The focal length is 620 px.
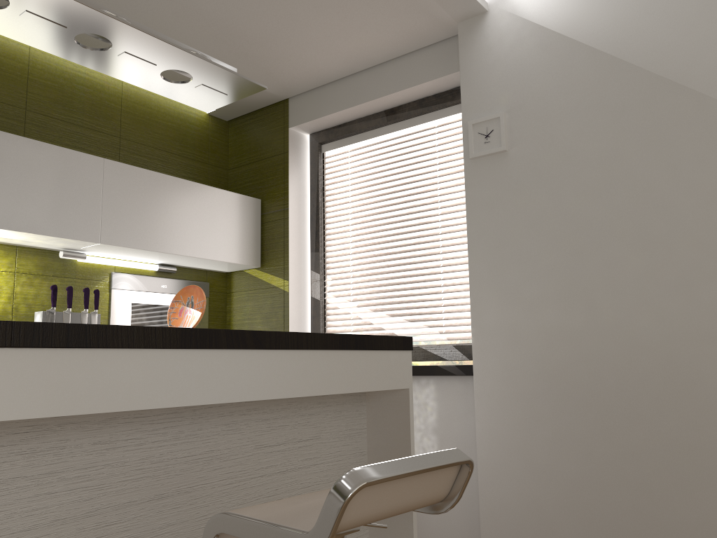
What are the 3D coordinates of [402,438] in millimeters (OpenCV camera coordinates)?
(165, 638, 2343)

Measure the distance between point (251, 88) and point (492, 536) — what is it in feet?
6.77

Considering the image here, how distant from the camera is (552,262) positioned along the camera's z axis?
2.61 meters

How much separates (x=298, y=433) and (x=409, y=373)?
48cm

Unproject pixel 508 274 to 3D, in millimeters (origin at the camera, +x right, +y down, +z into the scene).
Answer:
(660, 26, 2728)

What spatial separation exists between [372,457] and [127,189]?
1.83 metres

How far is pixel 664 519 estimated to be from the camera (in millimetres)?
2254

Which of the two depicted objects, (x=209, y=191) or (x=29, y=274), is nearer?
(x=29, y=274)

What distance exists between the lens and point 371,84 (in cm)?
347

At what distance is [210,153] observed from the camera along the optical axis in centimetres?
405

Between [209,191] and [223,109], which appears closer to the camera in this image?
[209,191]

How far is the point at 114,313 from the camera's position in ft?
11.1

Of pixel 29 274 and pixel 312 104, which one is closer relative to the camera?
pixel 29 274

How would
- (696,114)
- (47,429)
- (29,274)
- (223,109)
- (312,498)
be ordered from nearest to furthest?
1. (312,498)
2. (47,429)
3. (696,114)
4. (29,274)
5. (223,109)

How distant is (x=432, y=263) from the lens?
41.8 feet

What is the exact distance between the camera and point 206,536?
1299mm

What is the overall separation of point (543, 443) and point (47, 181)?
247 cm

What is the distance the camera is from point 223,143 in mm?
4150

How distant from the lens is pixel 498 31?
2.89 m

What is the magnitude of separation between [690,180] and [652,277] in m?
0.39

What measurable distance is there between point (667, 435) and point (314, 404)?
51.2 inches

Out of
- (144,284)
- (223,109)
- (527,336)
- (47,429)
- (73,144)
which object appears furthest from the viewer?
(223,109)

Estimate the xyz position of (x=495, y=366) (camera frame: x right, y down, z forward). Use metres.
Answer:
(0.60, 0.42, 2.72)
